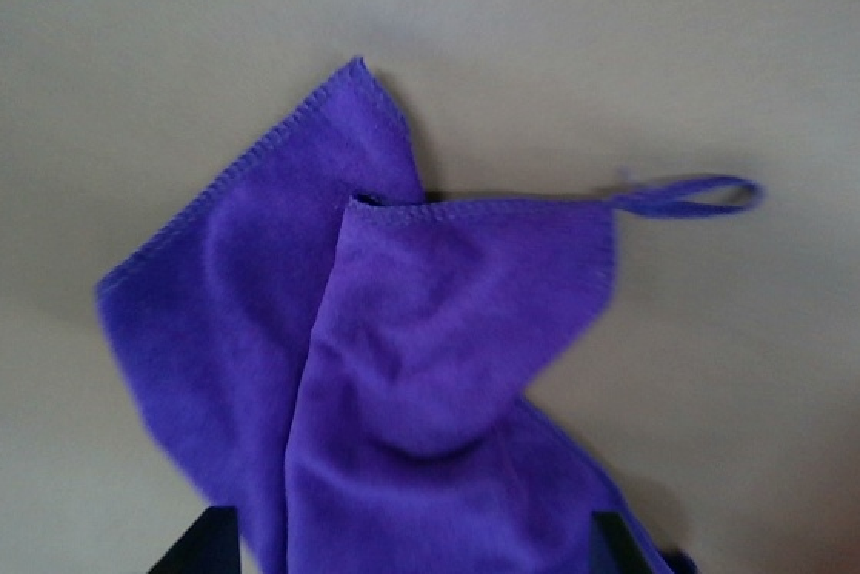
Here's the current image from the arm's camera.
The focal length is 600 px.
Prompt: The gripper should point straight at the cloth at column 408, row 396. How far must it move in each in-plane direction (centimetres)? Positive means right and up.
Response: (-0.7, +1.9)

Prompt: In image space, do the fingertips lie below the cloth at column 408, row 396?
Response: yes

